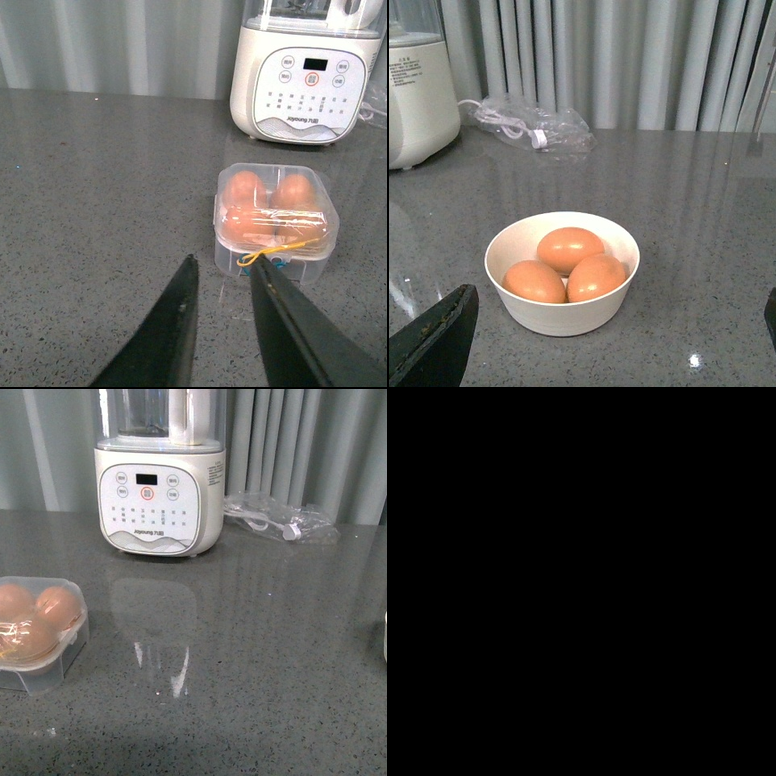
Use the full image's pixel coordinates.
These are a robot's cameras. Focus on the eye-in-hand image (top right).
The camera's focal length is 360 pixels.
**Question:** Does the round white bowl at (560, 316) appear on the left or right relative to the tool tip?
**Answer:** left

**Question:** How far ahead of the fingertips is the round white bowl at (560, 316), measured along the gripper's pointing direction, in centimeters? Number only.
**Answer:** 9.7

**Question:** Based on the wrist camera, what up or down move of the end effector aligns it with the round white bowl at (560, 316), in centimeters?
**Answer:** down by 10.6

